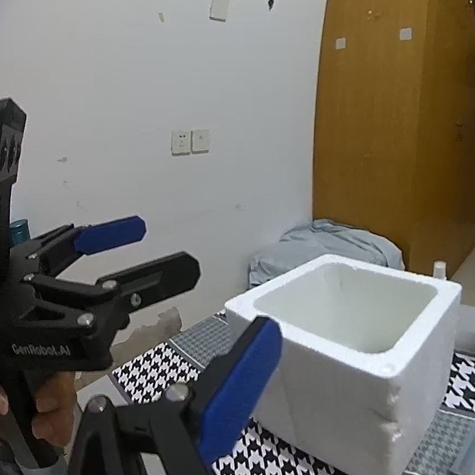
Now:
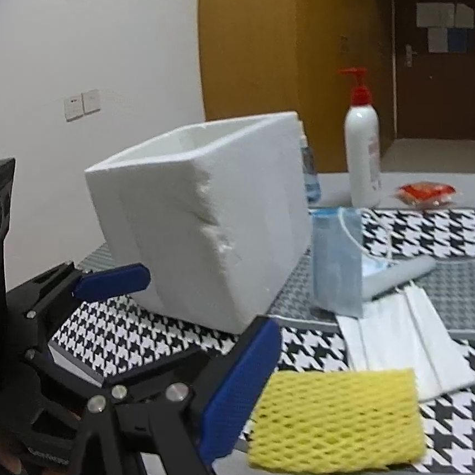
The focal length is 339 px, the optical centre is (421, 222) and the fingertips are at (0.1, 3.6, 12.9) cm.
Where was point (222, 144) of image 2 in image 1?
[413, 355]
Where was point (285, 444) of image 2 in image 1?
out of view
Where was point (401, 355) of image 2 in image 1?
out of view
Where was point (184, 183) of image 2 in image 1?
[375, 391]
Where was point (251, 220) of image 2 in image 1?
[417, 404]
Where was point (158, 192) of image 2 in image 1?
[341, 388]
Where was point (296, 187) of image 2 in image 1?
[448, 355]
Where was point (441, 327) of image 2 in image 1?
out of view
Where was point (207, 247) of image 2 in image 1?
[380, 438]
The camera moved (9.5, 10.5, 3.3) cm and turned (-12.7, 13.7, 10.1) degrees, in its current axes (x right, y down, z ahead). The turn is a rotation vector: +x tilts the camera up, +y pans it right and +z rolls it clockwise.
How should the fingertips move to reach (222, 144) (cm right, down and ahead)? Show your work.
Match in image 1: (413, 355)
Lens distortion: too large to triangulate
Depth by eye ≈ 21.3 cm
Right of the camera ≈ -14.7 cm
Down from the camera ≈ -5.7 cm
Offset = (right, down, depth) - fingertips = (-14.7, -5.7, 21.3) - (0.1, 3.6, 12.9) = (-14.8, -9.3, 8.4) cm
Would closing now pinch that exact spot? no
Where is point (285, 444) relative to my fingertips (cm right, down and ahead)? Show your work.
Match in image 1: out of view, so can't triangulate
Depth by eye ≈ 16.1 cm
Right of the camera ≈ -8.3 cm
Down from the camera ≈ 13.6 cm
Offset = (right, down, depth) - fingertips = (-8.3, 13.6, 16.1) - (0.1, 3.6, 12.9) = (-8.4, 10.0, 3.2) cm
Would closing now pinch that exact spot? no
